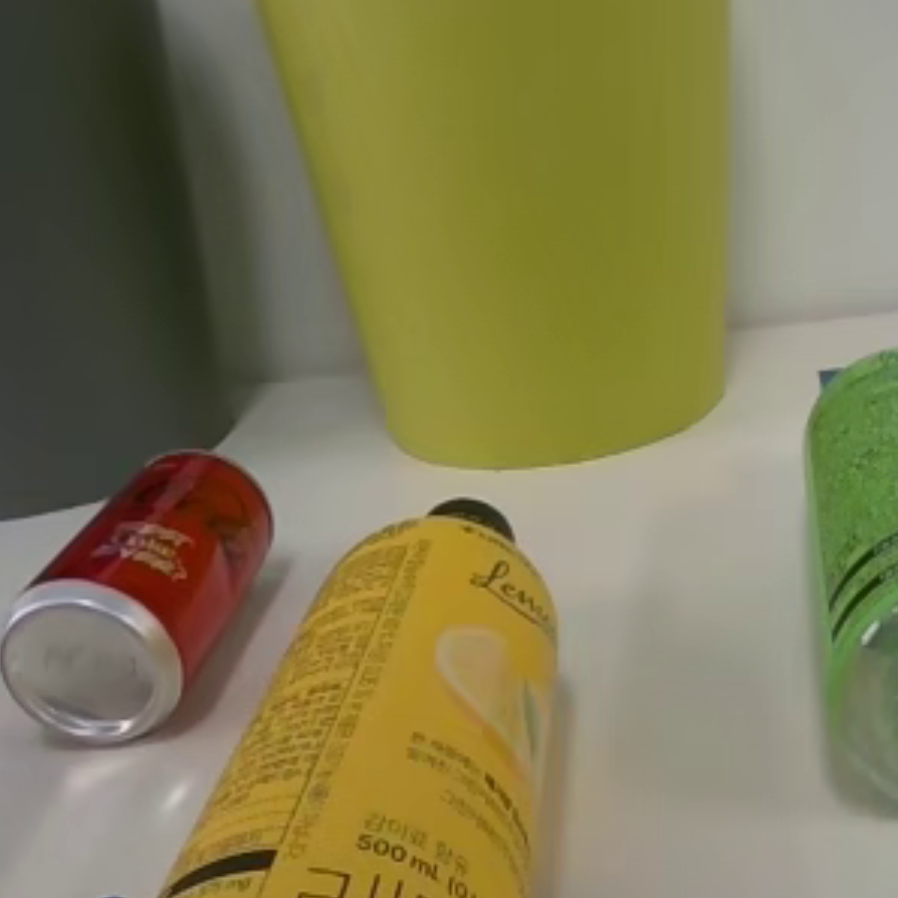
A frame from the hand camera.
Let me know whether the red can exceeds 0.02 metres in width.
yes
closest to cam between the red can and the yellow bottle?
the yellow bottle
